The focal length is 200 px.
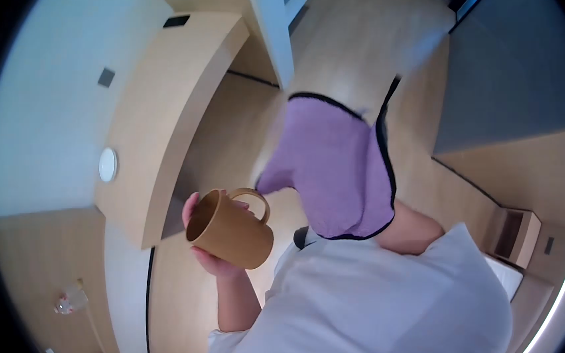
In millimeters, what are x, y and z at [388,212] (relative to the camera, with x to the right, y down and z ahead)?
(144, 50, 251)

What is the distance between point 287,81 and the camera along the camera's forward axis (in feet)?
4.501

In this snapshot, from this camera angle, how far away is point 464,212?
98.7cm

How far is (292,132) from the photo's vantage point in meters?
0.213

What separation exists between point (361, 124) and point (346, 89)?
145.8 centimetres

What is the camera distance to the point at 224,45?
728 mm

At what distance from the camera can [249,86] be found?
152.0 centimetres

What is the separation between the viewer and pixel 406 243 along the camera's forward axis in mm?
288

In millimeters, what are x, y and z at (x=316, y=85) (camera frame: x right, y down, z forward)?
(270, -742, 1539)

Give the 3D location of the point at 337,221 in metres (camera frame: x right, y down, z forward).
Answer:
(0.069, 0.057, 0.248)

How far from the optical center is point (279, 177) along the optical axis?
10.30 inches

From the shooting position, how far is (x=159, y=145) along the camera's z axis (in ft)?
2.251

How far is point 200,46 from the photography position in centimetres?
63.5
